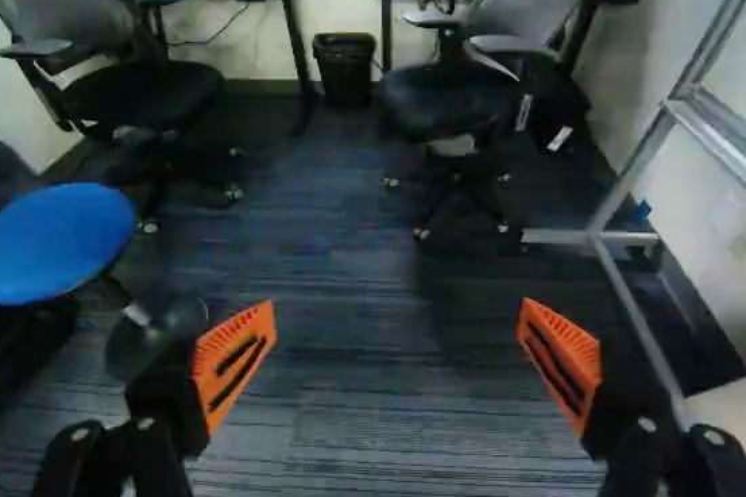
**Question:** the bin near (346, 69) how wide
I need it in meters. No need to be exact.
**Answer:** 0.31 m wide.

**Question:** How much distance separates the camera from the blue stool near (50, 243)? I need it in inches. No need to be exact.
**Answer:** I'd estimate 26 in.

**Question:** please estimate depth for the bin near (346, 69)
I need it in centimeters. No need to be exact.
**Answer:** Depth: 196 cm.

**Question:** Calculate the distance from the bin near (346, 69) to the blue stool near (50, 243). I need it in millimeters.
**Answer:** It's about 1712 mm.

